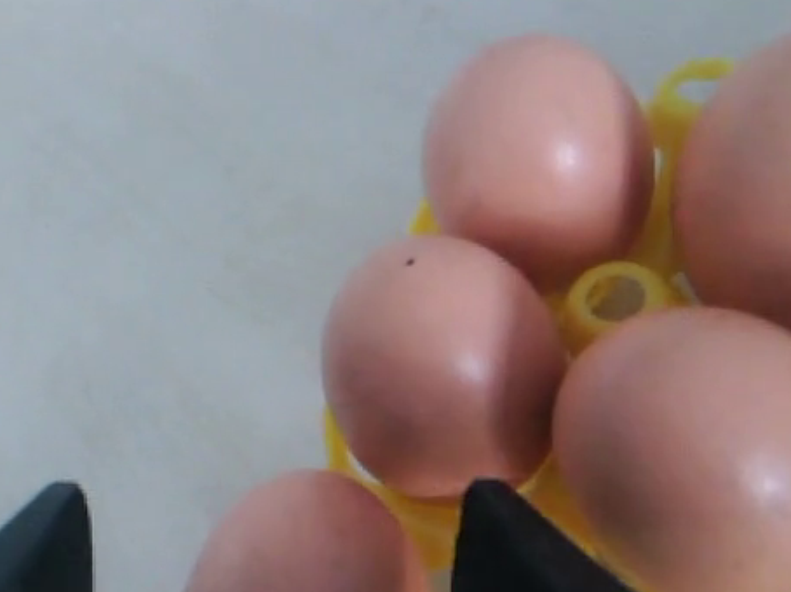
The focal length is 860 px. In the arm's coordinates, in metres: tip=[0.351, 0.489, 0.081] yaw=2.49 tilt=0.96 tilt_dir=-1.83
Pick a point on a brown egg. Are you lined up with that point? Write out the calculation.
Brown egg: pixel (697, 415)
Where the gripper would land if it went straight down: (309, 562)
Gap right in the image ≈ 0.057 m
Gap up in the image ≈ 0.016 m
Image right, in the arm's axes = (cos(yaw), sin(yaw)) = (cos(2.49), sin(2.49)) = (-0.795, 0.606)
Image up, in the arm's axes = (-sin(yaw), cos(yaw)) = (-0.606, -0.795)
Move = gap right × image right + gap up × image up = 0.057 × (-0.795, 0.606) + 0.016 × (-0.606, -0.795) = (-0.055, 0.022) m
New position = tip + move = (0.351, 0.489) + (-0.055, 0.022) = (0.296, 0.511) m
Length of the move = √((-0.055)² + 0.022²) = 0.059 m
Lined up (within 0.02 m)? 0.059 ≥ 0.02, so no
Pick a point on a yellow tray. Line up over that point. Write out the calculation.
Yellow tray: pixel (638, 275)
Where the gripper would land if it went straight down: (309, 562)
Gap right in the image ≈ 0.053 m
Gap up in the image ≈ 0.051 m
Image right, in the arm's axes = (cos(yaw), sin(yaw)) = (cos(2.49), sin(2.49)) = (-0.795, 0.606)
Image up, in the arm's axes = (-sin(yaw), cos(yaw)) = (-0.606, -0.795)
Move = gap right × image right + gap up × image up = 0.053 × (-0.795, 0.606) + 0.051 × (-0.606, -0.795) = (-0.073, -0.008) m
New position = tip + move = (0.351, 0.489) + (-0.073, -0.008) = (0.278, 0.481) m
Length of the move = √((-0.073)² + (-0.008)²) = 0.073 m
Lined up already (within 0.02 m)? 0.073 ≥ 0.02, so no
